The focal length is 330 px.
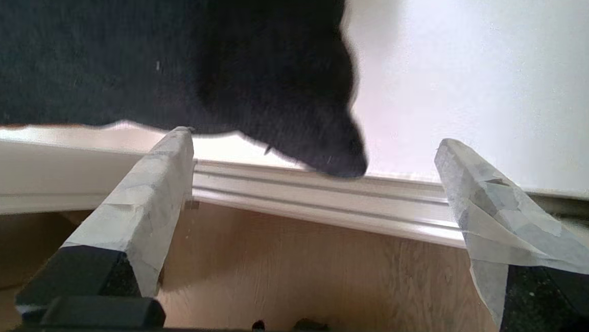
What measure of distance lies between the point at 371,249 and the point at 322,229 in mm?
121

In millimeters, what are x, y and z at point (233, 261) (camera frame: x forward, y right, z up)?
(918, -170, -266)

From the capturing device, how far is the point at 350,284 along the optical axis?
2.533 ft

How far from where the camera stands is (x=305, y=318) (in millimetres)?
829

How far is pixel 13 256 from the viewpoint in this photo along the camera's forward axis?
0.891 metres

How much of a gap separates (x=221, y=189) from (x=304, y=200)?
24.2 cm

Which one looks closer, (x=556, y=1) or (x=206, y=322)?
(x=556, y=1)

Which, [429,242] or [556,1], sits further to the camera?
[429,242]

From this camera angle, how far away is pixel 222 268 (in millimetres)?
938

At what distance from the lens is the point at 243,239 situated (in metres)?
0.893

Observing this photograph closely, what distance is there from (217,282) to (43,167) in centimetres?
55.5

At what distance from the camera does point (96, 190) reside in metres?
0.653

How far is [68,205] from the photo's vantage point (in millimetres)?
599

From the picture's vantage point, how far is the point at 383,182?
676 mm

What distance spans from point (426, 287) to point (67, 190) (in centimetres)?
74.2

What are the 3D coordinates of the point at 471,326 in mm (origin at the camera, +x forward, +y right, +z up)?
(675, 356, -323)

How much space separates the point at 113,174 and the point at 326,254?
508 mm

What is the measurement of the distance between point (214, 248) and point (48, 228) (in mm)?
637

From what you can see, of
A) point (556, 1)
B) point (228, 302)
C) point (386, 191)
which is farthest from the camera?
point (228, 302)

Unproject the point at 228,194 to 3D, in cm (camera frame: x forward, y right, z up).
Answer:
(86.3, -17.5, -7.5)

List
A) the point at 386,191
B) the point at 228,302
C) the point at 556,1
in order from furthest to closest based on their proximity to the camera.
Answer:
the point at 228,302 > the point at 386,191 > the point at 556,1

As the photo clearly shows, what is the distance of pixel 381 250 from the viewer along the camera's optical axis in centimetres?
73.9
